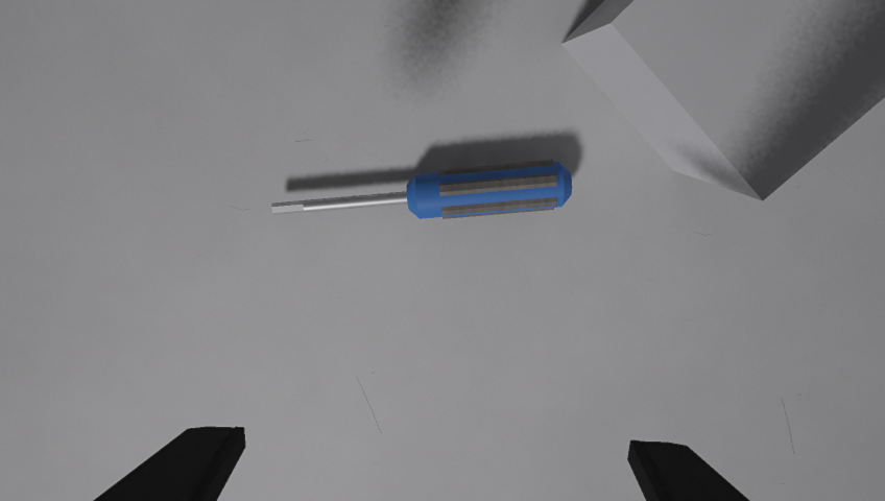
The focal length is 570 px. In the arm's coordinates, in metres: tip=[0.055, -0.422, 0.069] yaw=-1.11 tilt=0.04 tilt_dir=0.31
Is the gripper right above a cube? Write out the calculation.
Cube: pixel (737, 79)
Going straight down, the gripper lands at: (440, 295)
Gap right in the image ≈ 0.062 m
Gap up in the image ≈ 0.071 m
Image right, in the arm's axes = (cos(yaw), sin(yaw)) = (cos(-1.11), sin(-1.11)) = (0.445, -0.896)
Image up, in the arm's axes = (-sin(yaw), cos(yaw)) = (0.896, 0.445)
Move = gap right × image right + gap up × image up = 0.062 × (0.445, -0.896) + 0.071 × (0.896, 0.445) = (0.091, -0.024) m
Target = tip + move = (0.055, -0.422) + (0.091, -0.024) = (0.146, -0.446) m
Length of the move = √(0.091² + (-0.024)²) = 0.094 m
Lined up (within 0.02 m)? 0.094 ≥ 0.02, so no
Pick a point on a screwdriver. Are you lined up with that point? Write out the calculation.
Screwdriver: pixel (462, 192)
Going straight down, the gripper lands at: (440, 295)
Gap right in the image ≈ 0.005 m
Gap up in the image ≈ 0.038 m
Image right, in the arm's axes = (cos(yaw), sin(yaw)) = (cos(-1.11), sin(-1.11)) = (0.445, -0.896)
Image up, in the arm's axes = (-sin(yaw), cos(yaw)) = (0.896, 0.445)
Move = gap right × image right + gap up × image up = 0.005 × (0.445, -0.896) + 0.038 × (0.896, 0.445) = (0.036, 0.012) m
Target = tip + move = (0.055, -0.422) + (0.036, 0.012) = (0.091, -0.410) m
Length of the move = √(0.036² + 0.012²) = 0.038 m
Lined up (within 0.02 m)? 0.038 ≥ 0.02, so no
